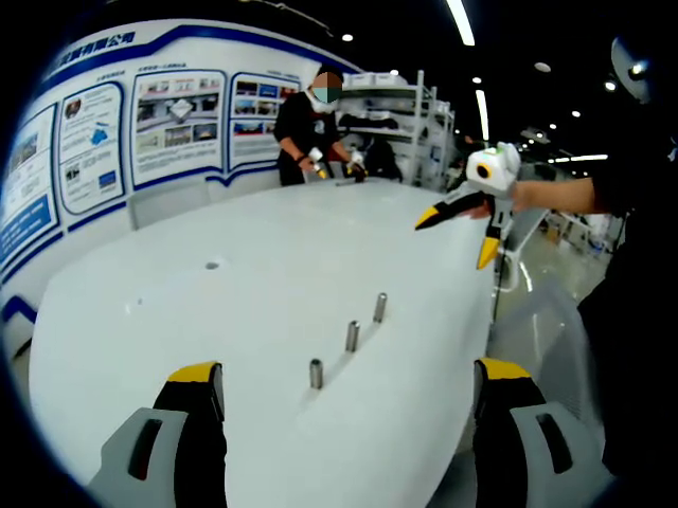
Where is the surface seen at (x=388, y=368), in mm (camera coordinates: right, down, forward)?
(63, 160, 298)

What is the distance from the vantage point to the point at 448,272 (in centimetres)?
55.4

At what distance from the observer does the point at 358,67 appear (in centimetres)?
271.2

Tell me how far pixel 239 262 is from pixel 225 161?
1.951 meters

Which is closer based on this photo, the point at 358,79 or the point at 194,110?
the point at 194,110

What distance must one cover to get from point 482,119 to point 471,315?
508.6 centimetres

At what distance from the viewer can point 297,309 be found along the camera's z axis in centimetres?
39.4

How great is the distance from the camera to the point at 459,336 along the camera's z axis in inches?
14.01

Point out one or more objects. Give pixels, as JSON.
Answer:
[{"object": "person", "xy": [317, 125]}]

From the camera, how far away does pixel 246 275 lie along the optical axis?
46.9 centimetres

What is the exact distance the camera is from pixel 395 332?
0.362 metres

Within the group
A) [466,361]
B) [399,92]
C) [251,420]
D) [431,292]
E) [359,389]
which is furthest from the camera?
[399,92]

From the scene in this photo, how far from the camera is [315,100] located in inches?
46.87

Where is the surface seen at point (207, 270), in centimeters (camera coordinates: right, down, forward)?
(-33.1, 2.7, 46.8)

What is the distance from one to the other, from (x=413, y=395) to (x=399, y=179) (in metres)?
2.276

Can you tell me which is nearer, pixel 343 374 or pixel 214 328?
pixel 343 374

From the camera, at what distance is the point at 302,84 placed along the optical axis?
2.133 m

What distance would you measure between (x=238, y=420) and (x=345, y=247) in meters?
0.506
